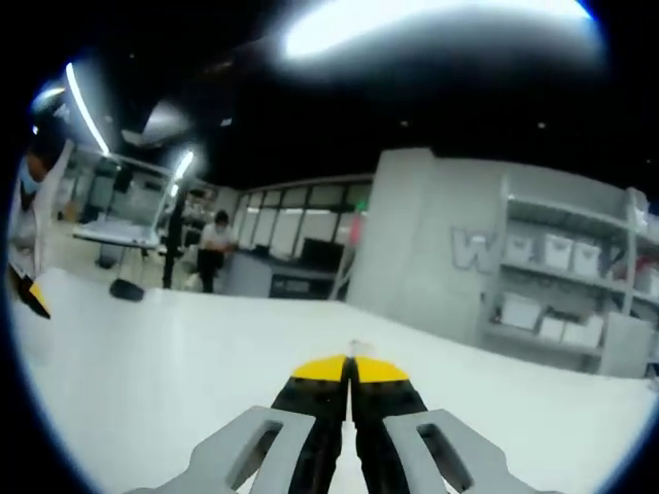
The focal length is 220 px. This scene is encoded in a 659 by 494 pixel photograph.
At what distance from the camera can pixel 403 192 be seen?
3.317 meters

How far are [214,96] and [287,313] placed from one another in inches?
27.39

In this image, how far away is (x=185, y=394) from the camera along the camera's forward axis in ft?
0.573

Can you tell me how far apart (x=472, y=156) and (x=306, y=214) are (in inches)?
131.37

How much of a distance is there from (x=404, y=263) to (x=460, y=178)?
5.265 feet

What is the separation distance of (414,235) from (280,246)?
2.869 m

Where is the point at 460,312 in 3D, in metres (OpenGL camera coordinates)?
(1.521, -0.755, -2.481)

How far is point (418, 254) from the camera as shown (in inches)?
119.58

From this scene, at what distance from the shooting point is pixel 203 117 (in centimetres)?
40.0

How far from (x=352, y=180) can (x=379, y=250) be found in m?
1.555

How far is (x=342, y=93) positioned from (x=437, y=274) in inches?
108.62

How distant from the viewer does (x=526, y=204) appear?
1.692m

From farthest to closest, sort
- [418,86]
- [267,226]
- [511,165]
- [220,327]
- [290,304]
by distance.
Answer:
[267,226] > [511,165] > [418,86] > [290,304] > [220,327]

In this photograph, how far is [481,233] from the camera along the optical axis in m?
2.566

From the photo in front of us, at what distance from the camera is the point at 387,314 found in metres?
3.085

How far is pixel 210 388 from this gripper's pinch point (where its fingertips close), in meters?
0.241

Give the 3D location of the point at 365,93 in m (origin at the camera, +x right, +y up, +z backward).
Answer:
(0.270, 2.044, -2.210)

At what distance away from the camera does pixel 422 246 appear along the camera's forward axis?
3.030m

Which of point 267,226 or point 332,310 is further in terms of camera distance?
point 267,226

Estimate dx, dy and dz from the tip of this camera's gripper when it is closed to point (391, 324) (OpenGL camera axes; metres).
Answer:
(0.185, -0.231, -0.715)

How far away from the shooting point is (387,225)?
3372 mm

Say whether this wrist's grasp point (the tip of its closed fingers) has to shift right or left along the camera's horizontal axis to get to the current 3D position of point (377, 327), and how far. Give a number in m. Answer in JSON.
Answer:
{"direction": "right", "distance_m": 0.111}

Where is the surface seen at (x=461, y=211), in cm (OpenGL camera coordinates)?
(172.0, 62.4, -281.3)

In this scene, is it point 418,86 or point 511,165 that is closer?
point 418,86

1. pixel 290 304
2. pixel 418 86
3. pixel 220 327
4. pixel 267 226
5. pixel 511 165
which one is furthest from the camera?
pixel 267 226

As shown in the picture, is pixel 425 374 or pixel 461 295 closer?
pixel 425 374

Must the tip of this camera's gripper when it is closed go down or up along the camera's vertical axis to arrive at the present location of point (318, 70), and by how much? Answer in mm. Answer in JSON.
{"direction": "up", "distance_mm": 2212}
